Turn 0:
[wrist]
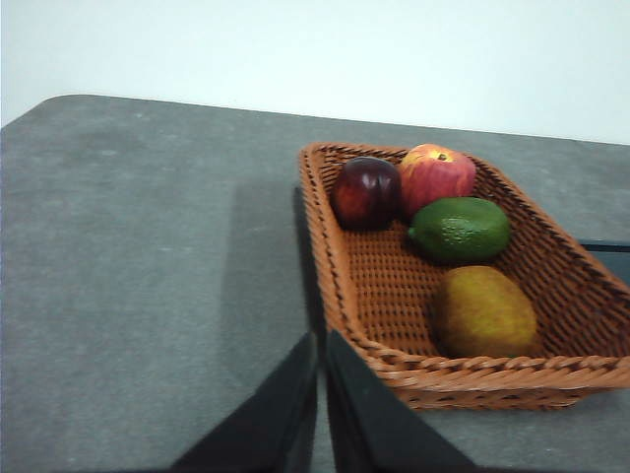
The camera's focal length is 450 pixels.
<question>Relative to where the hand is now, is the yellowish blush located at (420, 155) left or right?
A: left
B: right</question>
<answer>B</answer>
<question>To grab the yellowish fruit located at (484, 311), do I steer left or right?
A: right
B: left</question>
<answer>A</answer>
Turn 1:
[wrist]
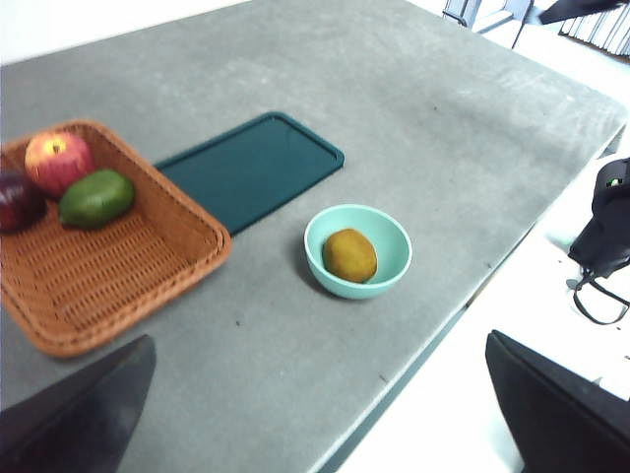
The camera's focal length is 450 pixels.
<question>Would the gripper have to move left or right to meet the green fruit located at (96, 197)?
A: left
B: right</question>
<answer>A</answer>
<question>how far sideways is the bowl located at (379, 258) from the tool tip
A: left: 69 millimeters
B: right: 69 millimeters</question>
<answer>B</answer>
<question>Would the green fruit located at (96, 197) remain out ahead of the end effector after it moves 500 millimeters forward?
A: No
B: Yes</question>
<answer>A</answer>
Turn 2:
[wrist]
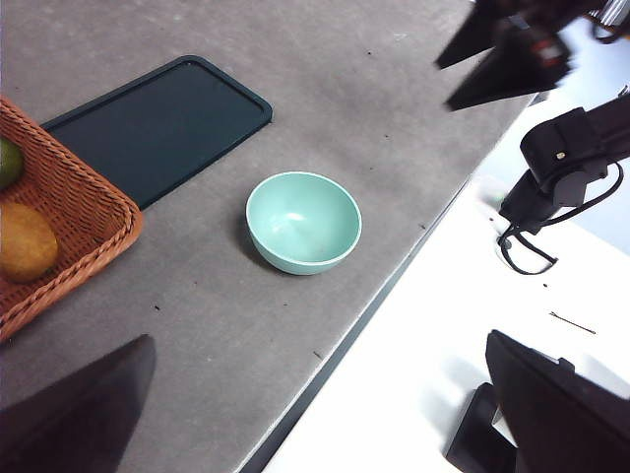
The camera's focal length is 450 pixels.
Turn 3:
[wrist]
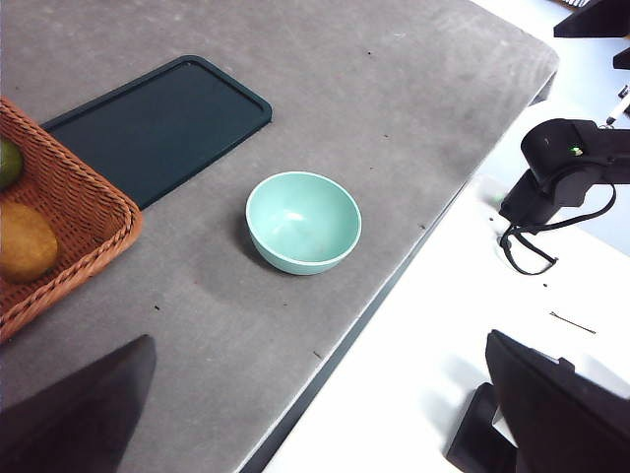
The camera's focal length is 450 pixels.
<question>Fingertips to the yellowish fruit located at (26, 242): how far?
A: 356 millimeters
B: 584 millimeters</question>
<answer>A</answer>
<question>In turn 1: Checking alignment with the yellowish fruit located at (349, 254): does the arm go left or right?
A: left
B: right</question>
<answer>B</answer>
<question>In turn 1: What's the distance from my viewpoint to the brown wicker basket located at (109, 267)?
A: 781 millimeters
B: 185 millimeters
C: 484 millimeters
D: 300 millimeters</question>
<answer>C</answer>
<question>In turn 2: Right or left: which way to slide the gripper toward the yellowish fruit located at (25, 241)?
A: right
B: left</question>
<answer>B</answer>
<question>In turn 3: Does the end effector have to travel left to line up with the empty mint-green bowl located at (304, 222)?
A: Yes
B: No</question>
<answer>A</answer>
